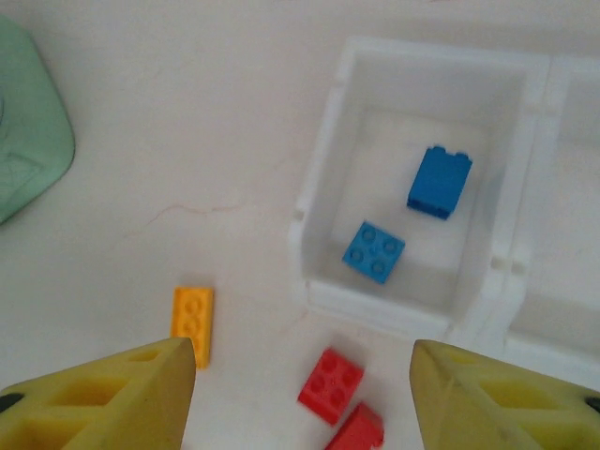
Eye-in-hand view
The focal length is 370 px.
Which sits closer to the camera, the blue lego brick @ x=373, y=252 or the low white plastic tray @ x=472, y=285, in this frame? Of the blue lego brick @ x=373, y=252 and the low white plastic tray @ x=472, y=285, the shallower in depth is the low white plastic tray.
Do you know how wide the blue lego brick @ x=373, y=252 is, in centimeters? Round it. In reality, the blue lego brick @ x=373, y=252 is 3 centimeters wide.
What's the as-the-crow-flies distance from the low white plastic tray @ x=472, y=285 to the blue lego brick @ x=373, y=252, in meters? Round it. The low white plastic tray @ x=472, y=285 and the blue lego brick @ x=373, y=252 sit about 0.06 meters from each other.
